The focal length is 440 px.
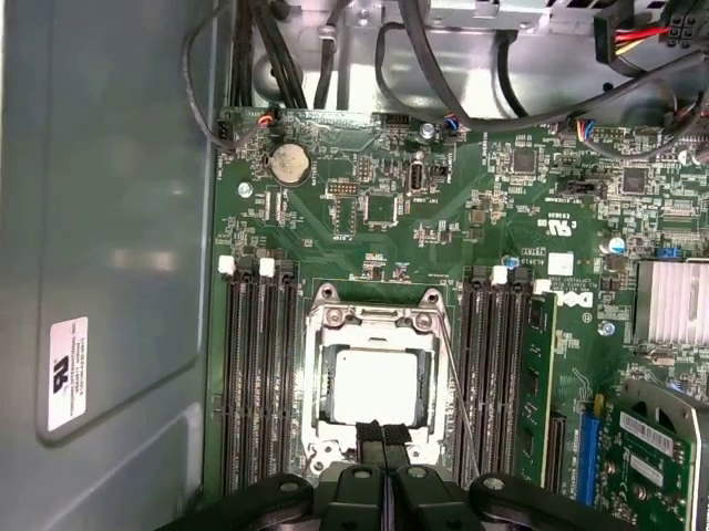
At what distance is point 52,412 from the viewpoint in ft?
0.395

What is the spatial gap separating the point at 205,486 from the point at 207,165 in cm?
17.2

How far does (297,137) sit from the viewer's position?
0.232 m

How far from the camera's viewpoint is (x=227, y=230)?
0.234m

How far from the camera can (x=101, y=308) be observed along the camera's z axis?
0.141 metres

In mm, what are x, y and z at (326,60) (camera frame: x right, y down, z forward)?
(-16, -118, 244)

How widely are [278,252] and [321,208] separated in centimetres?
3.3

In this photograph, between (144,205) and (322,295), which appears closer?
(144,205)

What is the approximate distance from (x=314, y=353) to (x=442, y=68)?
17.2 centimetres

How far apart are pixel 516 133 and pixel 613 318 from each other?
0.110 meters

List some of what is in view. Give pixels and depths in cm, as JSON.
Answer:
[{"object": "cpu", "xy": [374, 385], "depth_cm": 22.5}]

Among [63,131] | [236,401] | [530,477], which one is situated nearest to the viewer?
[63,131]

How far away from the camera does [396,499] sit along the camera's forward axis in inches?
4.24

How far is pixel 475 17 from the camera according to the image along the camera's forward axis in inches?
6.03

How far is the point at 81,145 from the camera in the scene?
126 millimetres

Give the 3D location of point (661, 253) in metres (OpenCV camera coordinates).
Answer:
(0.161, -0.009, 0.226)

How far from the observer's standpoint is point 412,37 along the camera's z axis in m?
0.164

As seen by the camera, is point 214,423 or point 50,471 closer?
point 50,471
